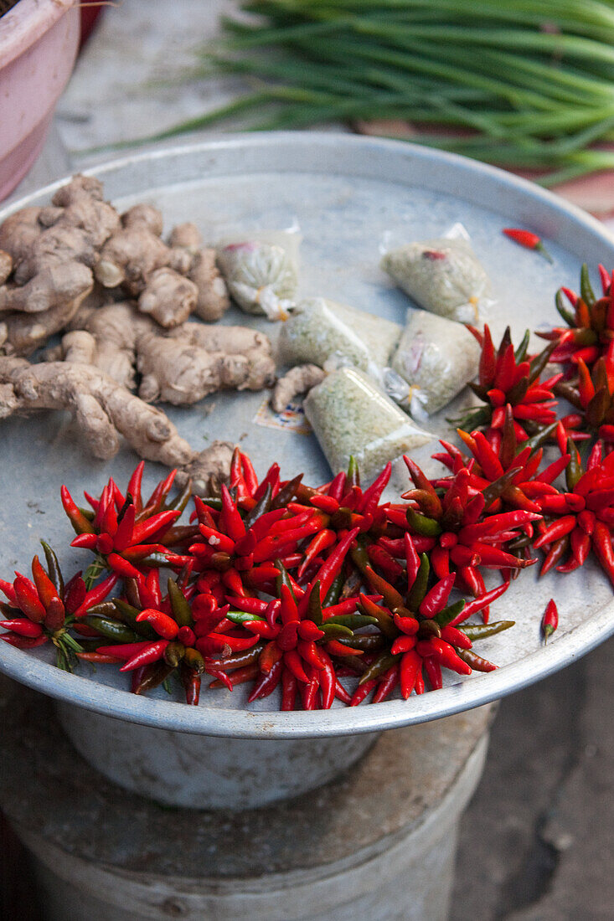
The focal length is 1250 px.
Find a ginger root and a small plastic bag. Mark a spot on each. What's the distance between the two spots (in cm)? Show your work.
Ginger root: at (175, 356), depth ≈ 76.4 cm
Small plastic bag: at (359, 423), depth ≈ 73.2 cm
Difference in the image plane ≈ 11.9 cm
Depth difference = 76.4 - 73.2 = 3.2 cm
Straight-line distance = √(difference in the image plane² + depth difference²) = √(11.9² + 3.2²) = 12.3 cm
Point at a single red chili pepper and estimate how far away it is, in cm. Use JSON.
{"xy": [48, 593], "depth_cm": 63.1}
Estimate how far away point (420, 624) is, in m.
0.642
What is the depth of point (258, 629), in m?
0.633
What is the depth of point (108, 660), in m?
0.633
